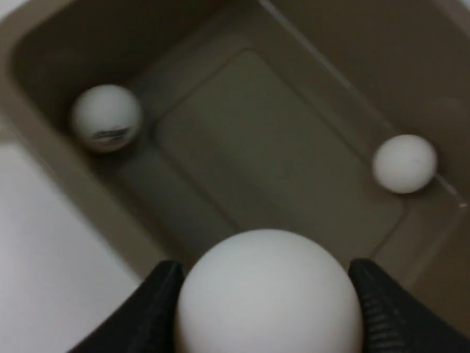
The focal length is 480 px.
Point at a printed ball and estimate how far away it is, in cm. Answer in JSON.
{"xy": [106, 117], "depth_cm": 26.9}
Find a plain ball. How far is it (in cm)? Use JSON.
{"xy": [404, 164], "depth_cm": 31.4}
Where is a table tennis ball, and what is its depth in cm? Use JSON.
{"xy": [267, 300], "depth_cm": 9.5}
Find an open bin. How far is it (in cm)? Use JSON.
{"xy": [49, 158], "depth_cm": 20.5}
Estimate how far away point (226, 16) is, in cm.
34.6
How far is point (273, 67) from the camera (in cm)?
34.5
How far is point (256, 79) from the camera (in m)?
0.339
